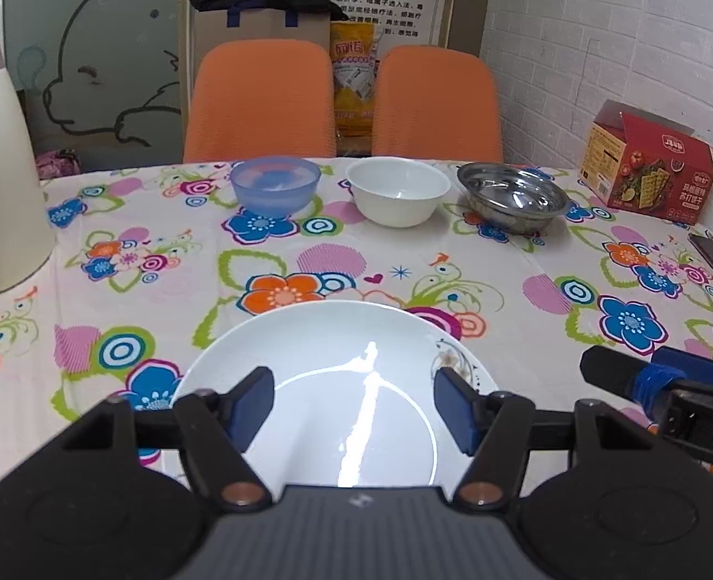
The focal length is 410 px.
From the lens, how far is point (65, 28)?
97.1 cm

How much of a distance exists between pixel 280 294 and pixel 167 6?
1.358 m

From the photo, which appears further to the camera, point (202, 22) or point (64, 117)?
point (64, 117)

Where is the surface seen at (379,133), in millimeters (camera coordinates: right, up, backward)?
(57, 390, -961)

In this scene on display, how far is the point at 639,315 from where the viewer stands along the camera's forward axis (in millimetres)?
344

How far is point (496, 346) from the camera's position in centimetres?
30.4

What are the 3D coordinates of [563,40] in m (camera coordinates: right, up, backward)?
(0.562, 0.675, -0.847)

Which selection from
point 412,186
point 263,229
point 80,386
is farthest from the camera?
point 412,186

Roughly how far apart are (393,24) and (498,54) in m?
0.385

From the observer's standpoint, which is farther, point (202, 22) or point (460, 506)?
point (202, 22)

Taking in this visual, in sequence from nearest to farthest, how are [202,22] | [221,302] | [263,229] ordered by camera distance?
[221,302] < [263,229] < [202,22]

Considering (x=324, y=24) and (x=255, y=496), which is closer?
(x=255, y=496)

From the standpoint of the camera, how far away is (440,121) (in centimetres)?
99.0

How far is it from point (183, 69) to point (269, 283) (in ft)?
4.041

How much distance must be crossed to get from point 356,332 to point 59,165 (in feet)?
4.782

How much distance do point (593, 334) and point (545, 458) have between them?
15.5cm

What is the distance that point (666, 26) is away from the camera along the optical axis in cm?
51.1

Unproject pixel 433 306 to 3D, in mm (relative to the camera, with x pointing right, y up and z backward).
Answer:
(64, -14, -336)

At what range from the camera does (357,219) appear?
44.1cm

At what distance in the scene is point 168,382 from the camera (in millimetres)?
251

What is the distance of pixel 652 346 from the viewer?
0.307 m

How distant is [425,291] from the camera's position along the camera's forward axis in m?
0.351

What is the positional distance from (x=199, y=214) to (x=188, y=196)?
0.168 feet
